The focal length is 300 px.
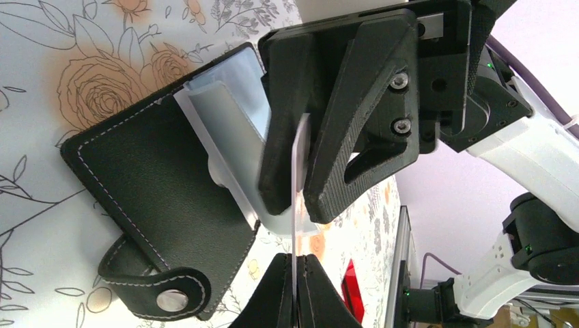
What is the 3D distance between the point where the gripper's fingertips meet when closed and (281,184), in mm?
28

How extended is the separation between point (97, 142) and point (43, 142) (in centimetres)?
1.6

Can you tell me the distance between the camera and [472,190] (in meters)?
0.759

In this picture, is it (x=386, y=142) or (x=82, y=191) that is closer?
(x=82, y=191)

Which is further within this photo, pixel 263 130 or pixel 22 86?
pixel 263 130

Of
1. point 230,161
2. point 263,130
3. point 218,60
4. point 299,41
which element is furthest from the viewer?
point 263,130

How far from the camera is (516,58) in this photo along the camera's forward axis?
574mm

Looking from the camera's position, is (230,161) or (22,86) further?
(230,161)

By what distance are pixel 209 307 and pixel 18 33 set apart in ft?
0.447

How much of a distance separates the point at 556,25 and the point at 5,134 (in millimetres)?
818

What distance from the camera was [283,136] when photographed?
0.339 feet

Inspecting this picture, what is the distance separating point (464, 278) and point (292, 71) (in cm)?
53.2

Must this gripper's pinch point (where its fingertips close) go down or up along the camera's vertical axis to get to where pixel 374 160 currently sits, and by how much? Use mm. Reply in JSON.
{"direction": "up", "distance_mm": 35}

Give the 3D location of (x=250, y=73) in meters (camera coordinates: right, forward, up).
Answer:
(-0.028, 0.205, 0.062)

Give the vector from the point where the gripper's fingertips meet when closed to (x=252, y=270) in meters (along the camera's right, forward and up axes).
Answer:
(-0.027, 0.099, -0.036)

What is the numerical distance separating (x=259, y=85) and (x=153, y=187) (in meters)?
0.112

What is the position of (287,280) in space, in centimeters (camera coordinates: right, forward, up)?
(-0.1, 7.6, -3.0)

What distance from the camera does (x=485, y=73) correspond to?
196 mm

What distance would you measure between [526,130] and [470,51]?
0.456 ft

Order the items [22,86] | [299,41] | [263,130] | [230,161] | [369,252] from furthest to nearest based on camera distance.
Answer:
1. [369,252]
2. [263,130]
3. [230,161]
4. [299,41]
5. [22,86]

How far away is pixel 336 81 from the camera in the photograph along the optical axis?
10.4cm

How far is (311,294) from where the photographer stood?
0.215 ft

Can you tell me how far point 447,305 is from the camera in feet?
1.721

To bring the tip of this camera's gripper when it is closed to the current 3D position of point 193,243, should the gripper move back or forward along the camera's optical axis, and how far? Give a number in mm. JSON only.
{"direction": "forward", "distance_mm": 50}

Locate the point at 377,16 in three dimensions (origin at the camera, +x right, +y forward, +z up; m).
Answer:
(0.036, 0.122, 0.061)

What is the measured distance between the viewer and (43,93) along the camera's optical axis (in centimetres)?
10.3

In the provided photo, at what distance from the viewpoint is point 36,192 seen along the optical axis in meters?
0.097
